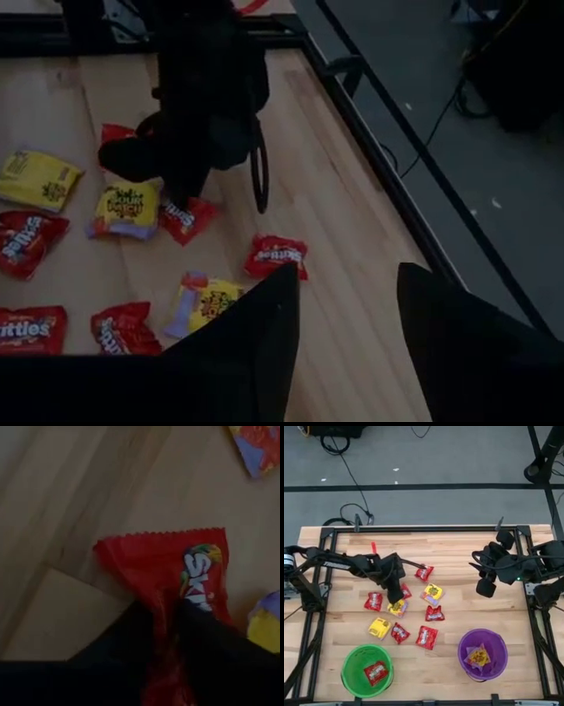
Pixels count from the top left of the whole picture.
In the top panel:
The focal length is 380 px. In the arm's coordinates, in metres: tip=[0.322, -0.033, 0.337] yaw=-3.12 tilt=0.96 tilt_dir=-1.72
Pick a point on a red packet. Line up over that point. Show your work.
Red packet: pixel (12, 332)
Going straight down, the gripper lands at: (247, 411)
Offset right in the picture ≈ -0.233 m
Offset up in the picture ≈ 0.058 m
Picture right, in the arm's axes = (cos(yaw), sin(yaw)) = (cos(-3.12), sin(-3.12)) = (-1.000, -0.022)
Picture up, in the arm's axes = (-sin(yaw), cos(yaw)) = (0.022, -1.000)
Move = offset right × picture right + offset up × picture up = -0.233 × (-1.000, -0.022) + 0.058 × (0.022, -1.000) = (0.234, -0.053) m
Goal = tip + move = (0.322, -0.033) + (0.234, -0.053) = (0.556, -0.086) m
Distance to move = √(0.234² + (-0.053)²) = 0.240 m
Already lined up (within 0.02 m)? 0.240 ≥ 0.02, so no
